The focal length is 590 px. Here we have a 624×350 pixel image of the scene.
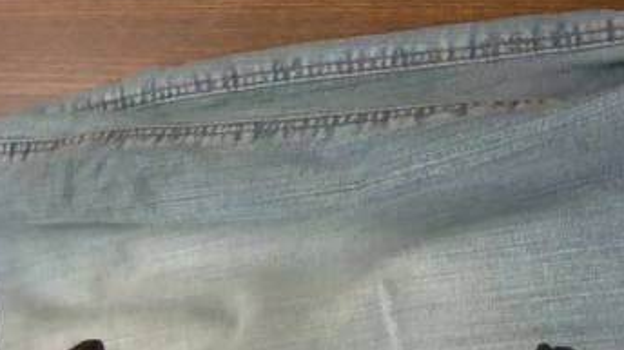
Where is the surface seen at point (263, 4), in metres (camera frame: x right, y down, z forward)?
(-0.021, -0.077, 0.263)

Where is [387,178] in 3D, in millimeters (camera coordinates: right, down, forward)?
(30, 1, 234)

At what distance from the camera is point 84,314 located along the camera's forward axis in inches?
10.31

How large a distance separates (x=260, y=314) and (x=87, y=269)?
8.4 centimetres

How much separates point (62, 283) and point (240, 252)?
0.086 m

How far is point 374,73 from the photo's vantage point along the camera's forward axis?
0.796ft

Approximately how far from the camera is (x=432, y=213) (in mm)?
227

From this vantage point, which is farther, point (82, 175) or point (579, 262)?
point (82, 175)

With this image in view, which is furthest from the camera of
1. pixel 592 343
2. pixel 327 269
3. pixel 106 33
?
pixel 106 33

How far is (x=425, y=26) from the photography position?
0.240 metres

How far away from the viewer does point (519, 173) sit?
0.720ft

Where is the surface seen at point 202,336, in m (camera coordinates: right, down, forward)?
(-0.045, 0.066, 0.245)

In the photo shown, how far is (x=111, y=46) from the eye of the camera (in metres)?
0.282

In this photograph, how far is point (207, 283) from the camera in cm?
24.8

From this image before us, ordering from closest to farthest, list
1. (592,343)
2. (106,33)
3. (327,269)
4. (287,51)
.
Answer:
(592,343), (327,269), (287,51), (106,33)

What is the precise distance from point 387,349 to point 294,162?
8.3 cm

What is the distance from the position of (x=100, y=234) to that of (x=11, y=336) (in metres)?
0.062

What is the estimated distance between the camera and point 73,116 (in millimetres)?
281

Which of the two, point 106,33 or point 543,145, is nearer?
point 543,145

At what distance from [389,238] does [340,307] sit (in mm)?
33

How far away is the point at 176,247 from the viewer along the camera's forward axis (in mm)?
255

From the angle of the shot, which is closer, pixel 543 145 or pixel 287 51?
pixel 543 145

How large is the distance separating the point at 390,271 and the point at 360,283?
0.043ft
